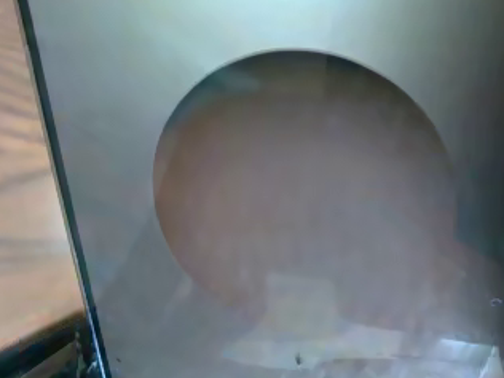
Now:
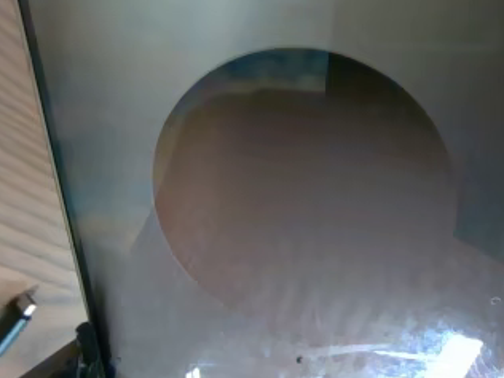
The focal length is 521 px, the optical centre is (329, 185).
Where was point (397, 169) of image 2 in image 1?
moved
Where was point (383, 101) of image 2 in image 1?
moved
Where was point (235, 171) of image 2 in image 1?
moved
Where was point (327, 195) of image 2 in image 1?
moved
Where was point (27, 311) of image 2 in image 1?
out of view
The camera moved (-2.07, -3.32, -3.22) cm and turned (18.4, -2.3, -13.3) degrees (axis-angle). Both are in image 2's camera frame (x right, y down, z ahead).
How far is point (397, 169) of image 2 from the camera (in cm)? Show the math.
Same point in image 1: it moved, so can't triangulate
Depth ≈ 7.5 cm
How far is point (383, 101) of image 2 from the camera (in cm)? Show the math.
Same point in image 1: it moved, so can't triangulate
Depth ≈ 7.2 cm
